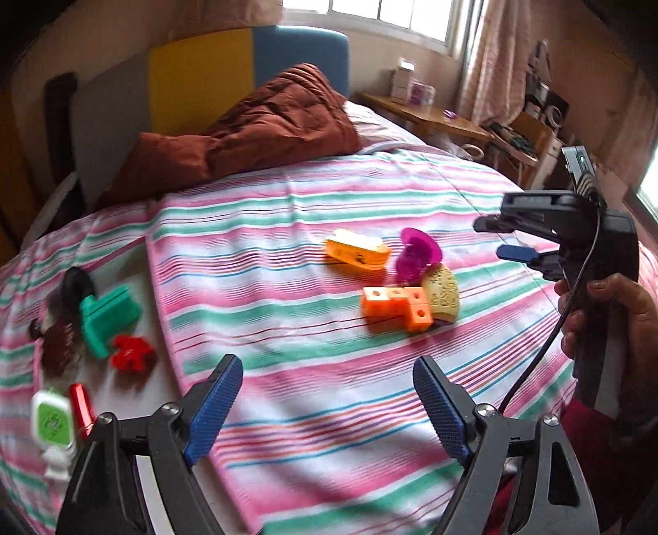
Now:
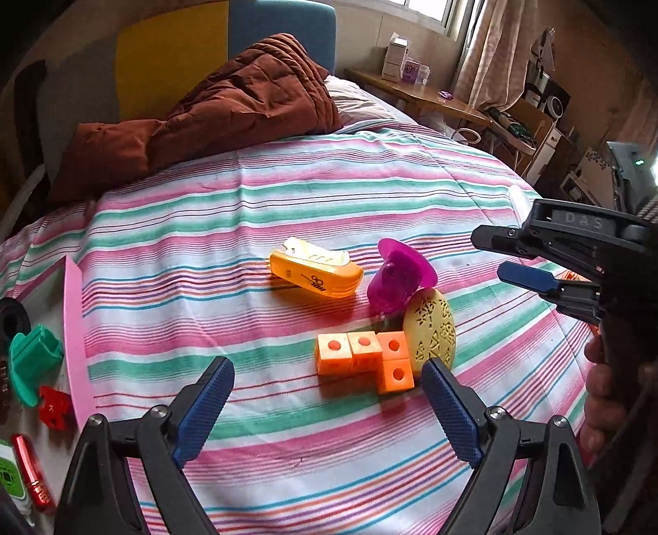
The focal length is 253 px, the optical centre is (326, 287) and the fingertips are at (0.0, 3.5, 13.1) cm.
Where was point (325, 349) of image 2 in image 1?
[370, 295]
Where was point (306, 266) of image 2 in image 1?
[353, 246]
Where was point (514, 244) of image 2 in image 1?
[497, 223]
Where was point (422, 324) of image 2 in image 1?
[434, 283]
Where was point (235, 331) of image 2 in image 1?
[302, 290]
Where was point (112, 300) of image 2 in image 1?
[194, 270]
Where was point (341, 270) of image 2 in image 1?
[377, 248]
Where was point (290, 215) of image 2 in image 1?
[332, 216]
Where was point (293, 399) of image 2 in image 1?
[348, 333]
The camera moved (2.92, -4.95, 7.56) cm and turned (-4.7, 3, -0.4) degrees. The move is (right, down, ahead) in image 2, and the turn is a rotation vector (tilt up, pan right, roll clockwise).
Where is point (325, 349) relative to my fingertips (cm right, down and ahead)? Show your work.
Same point in image 1: (370, 295)
Lens distortion: small
Without the rotation = (370, 295) rotated by (4.7, -3, 0.4) degrees = (356, 275)
Shift in y = 275 - 349 = -74 px
Pixels from centre = 275 - 287 = -12 px
Depth = (focal length · move down - pixels from centre · move ahead) / shift = (253 · (-4.95) - (-12) · 7.56) / (-74) = (-1252.35 - (-90.72)) / (-74) = -1161.63 / (-74) = 15.7 cm
Right of the camera = (x - centre x) · depth / focal length = (325 - 326) · 15.7 / 253 = -0.1 cm
Down from the camera = (y - centre y) · depth / focal length = (349 - 287) · 15.7 / 253 = 3.8 cm
Offset = (right, down, depth) - fingertips = (-0.1, 3.8, 15.7) - (0.0, 3.5, 13.1) = (-0.1, 0.3, 2.6) cm
Would closing now pinch that exact spot? no
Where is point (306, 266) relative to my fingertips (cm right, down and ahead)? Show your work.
Same point in image 1: (353, 246)
Lens distortion: small
Without the rotation = (353, 246) rotated by (4.7, -3, 0.4) degrees = (340, 225)
Shift in y = 225 - 266 = -41 px
Pixels from centre = 225 - 287 = -62 px
Depth = (focal length · move down - pixels from centre · move ahead) / shift = (253 · (-4.95) - (-62) · 7.56) / (-41) = (-1252.35 - (-468.72)) / (-41) = -783.63 / (-41) = 19.1 cm
Right of the camera = (x - centre x) · depth / focal length = (306 - 326) · 19.1 / 253 = -1.5 cm
Down from the camera = (y - centre y) · depth / focal length = (266 - 287) · 19.1 / 253 = -1.6 cm
Offset = (right, down, depth) - fingertips = (-1.5, -1.6, 19.1) - (0.0, 3.5, 13.1) = (-1.5, -5.1, 6.0) cm
Would closing now pinch that exact spot? no
